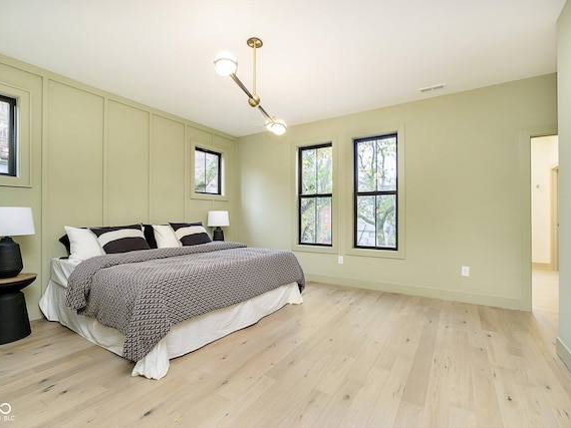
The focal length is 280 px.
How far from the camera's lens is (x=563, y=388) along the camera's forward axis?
1.64m

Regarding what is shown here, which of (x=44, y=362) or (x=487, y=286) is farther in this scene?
(x=487, y=286)

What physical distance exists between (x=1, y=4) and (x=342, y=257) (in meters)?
4.26

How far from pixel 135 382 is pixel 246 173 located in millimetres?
3913

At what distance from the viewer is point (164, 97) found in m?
3.65

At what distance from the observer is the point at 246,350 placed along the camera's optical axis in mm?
2224

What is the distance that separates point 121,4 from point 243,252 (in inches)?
94.6

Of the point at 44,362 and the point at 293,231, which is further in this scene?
the point at 293,231

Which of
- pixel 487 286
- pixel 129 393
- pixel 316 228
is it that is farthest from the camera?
pixel 316 228

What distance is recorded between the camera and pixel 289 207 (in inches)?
187

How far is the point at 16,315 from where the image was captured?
2.47 m

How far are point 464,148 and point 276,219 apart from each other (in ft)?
9.73

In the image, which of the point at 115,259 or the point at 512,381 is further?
the point at 115,259

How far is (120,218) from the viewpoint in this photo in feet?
11.9

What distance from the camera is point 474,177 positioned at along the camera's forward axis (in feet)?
10.7

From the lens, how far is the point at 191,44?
2.50 metres

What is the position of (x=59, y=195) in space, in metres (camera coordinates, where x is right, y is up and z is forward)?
(-2.45, 0.20, 3.10)

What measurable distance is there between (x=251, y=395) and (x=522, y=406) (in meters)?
1.53

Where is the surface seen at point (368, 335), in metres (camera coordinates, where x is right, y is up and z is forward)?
(0.75, -1.08, 2.45)

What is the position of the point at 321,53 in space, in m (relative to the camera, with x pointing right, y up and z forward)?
(0.35, 1.52, 2.61)

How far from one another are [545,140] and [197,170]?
6.54 metres

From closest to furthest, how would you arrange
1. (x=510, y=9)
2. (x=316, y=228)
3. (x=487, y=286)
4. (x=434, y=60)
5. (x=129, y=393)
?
(x=129, y=393), (x=510, y=9), (x=434, y=60), (x=487, y=286), (x=316, y=228)

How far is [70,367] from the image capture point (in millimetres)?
2015
